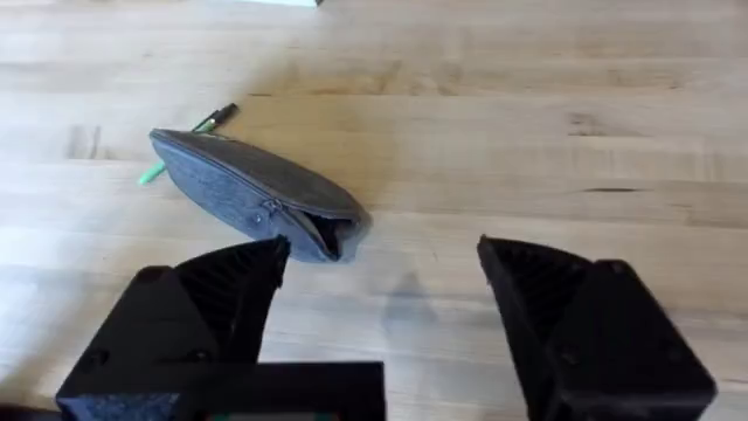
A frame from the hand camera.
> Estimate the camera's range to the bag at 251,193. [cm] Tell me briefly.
The bag at 251,193 appears at a camera distance of 40.4 cm.
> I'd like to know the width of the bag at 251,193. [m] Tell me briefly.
The estimated width of the bag at 251,193 is 0.088 m.
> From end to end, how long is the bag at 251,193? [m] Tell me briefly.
Physically, the bag at 251,193 is about 0.226 m in length.
